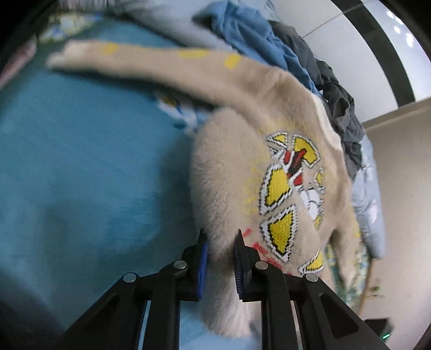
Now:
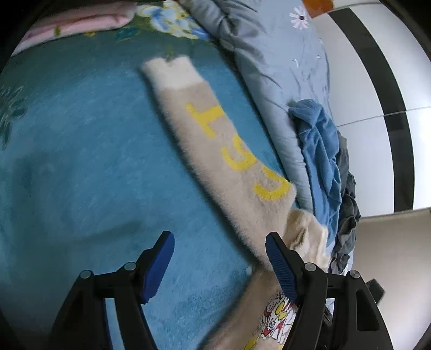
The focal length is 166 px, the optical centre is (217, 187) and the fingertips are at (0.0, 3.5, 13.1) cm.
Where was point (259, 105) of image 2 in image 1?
[159, 28]
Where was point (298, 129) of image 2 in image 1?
[212, 26]
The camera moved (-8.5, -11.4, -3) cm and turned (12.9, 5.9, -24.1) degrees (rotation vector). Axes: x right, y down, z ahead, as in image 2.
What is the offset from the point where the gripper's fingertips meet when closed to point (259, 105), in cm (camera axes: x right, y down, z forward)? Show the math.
Same point in image 1: (159, 28)
Lens distortion: noticeable, but triangulation still works here
With the camera's turn undone = (159, 28) rotated by (-12.9, -5.9, 24.1) degrees = (205, 74)
Parallax in x = 205 − 259 = -54 px
Pixels from centre = 205 − 217 = -12 px
Depth = (focal length × move right − pixels from centre × move ahead) ÷ parallax = (166 × (-8.5) − (-12) × (-3)) ÷ (-54) = (-1411 − 36) ÷ (-54) = -1447 ÷ (-54) = 26.8 cm
Right of the camera ≈ 7.5 cm
Down from the camera ≈ -14.8 cm
From the fingertips = (right, down, depth) − fingertips = (7.5, -14.8, 26.8) − (0.0, 3.5, 13.1) = (7.5, -18.3, 13.7) cm
Between the fingers? no
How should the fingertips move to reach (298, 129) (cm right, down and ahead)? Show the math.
Same point in image 1: (212, 26)
Lens distortion: too large to triangulate
Depth ≈ 28.7 cm
Right of the camera ≈ 16.1 cm
Down from the camera ≈ -11.4 cm
From the fingertips = (right, down, depth) − fingertips = (16.1, -11.4, 28.7) − (0.0, 3.5, 13.1) = (16.1, -14.9, 15.6) cm
Between the fingers? no
